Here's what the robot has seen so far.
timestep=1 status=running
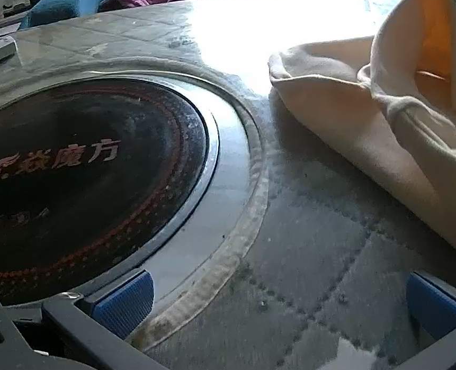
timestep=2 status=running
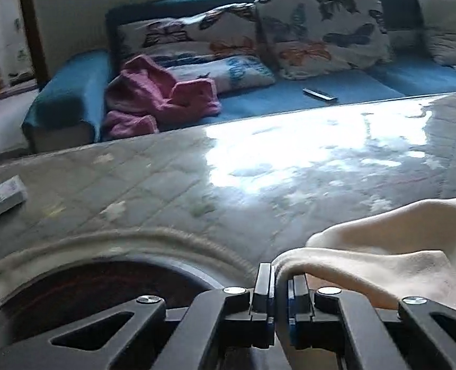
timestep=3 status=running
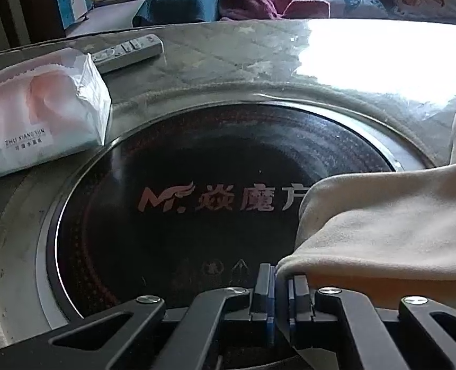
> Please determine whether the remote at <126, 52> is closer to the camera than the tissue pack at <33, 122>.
nope
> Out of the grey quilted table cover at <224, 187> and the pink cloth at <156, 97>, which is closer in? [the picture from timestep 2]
the grey quilted table cover
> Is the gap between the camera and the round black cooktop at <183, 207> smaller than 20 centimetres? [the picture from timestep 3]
nope
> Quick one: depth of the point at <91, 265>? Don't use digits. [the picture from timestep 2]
thirty-one centimetres
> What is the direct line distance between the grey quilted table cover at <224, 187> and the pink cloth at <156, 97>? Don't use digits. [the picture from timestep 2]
ninety-nine centimetres
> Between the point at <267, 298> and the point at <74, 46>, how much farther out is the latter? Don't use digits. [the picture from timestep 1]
twenty-four centimetres
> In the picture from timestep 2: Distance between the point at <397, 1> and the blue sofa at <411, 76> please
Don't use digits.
fifty-one centimetres
